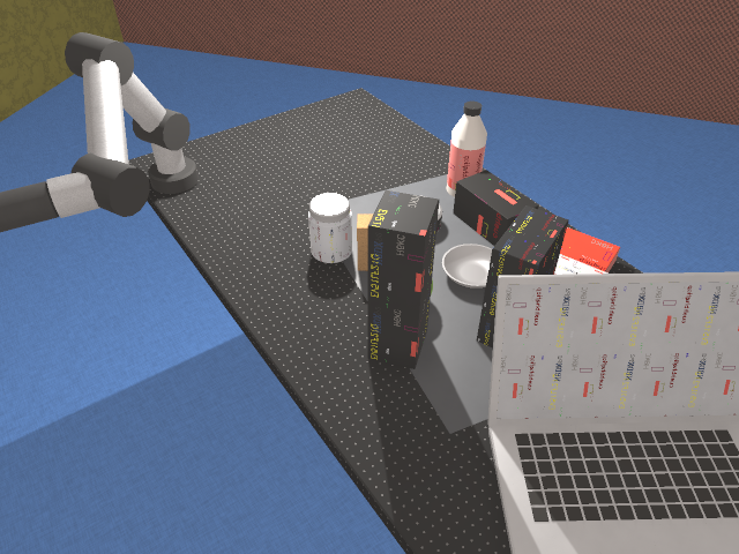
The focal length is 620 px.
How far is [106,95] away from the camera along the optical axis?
87.5 cm

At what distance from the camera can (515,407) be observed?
0.760 m

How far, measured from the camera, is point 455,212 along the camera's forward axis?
1104 millimetres

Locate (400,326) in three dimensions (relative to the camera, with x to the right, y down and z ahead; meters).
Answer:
(0.040, 0.063, 0.799)

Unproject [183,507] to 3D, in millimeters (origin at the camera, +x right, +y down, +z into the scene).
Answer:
(-501, 619, 1663)

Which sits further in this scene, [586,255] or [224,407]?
[224,407]

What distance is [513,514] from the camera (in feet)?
2.244

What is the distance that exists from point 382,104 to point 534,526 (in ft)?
3.326

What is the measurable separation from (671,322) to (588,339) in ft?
0.319

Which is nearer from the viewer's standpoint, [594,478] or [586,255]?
[594,478]

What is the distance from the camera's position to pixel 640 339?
729 millimetres

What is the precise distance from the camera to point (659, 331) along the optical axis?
0.726 metres

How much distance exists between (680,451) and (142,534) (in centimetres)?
137.4

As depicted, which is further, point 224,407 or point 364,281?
point 224,407

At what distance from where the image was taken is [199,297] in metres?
2.259

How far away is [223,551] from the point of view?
1.577 m

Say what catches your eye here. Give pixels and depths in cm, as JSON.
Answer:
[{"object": "laptop", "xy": [617, 412], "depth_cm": 76.5}, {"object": "bottle", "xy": [467, 146], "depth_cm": 107.1}, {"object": "box", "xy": [489, 204], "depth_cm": 101.4}]

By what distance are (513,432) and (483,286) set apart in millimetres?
253
